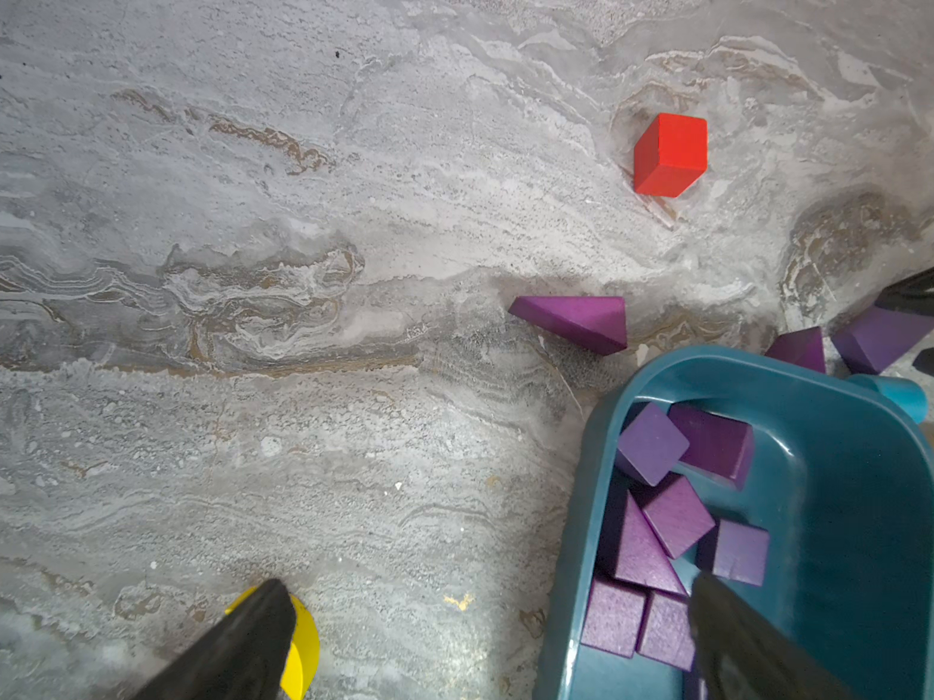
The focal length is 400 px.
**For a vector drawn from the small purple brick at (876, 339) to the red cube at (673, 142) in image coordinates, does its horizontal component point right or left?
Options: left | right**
left

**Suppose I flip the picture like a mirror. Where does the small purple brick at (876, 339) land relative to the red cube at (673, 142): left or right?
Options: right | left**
left

